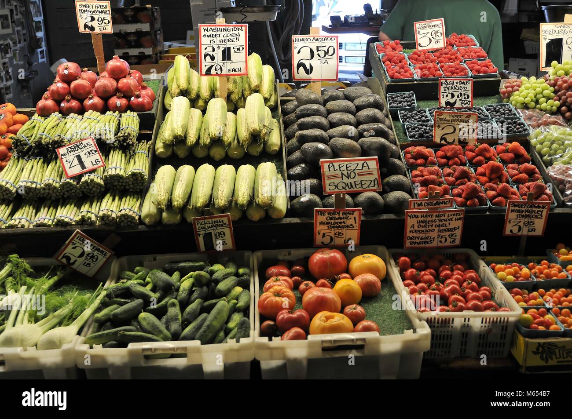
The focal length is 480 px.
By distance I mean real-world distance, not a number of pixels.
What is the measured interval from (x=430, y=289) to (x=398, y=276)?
17 centimetres

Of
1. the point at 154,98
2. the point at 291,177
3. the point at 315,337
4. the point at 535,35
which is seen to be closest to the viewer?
the point at 315,337

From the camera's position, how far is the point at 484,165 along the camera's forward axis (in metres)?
2.88

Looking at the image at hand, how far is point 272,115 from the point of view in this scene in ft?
11.0

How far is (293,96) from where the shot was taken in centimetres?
372

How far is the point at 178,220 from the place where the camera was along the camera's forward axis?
2.58 m

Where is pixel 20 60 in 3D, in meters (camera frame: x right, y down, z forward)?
(-3.61, -2.03, 6.60)

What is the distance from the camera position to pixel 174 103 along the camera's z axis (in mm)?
3059

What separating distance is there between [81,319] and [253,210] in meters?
0.98

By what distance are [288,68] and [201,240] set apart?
254 inches

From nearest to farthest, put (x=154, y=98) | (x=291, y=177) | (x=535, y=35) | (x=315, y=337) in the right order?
(x=315, y=337), (x=291, y=177), (x=154, y=98), (x=535, y=35)

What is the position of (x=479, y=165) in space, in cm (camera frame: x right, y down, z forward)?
(118, -27, 296)

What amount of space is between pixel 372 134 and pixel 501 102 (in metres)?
1.46

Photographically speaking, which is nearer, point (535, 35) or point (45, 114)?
point (45, 114)

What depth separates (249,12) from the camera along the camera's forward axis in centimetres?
459

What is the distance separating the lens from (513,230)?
8.49ft

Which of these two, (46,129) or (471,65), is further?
(471,65)

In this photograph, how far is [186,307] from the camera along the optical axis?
2.19 m

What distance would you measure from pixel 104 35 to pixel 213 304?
6779mm

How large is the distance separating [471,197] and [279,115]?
136 centimetres

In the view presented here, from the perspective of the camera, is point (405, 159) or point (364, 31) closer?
point (405, 159)

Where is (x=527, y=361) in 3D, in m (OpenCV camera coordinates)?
(1.03, 0.65, 2.07)

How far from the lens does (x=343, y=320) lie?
2035mm
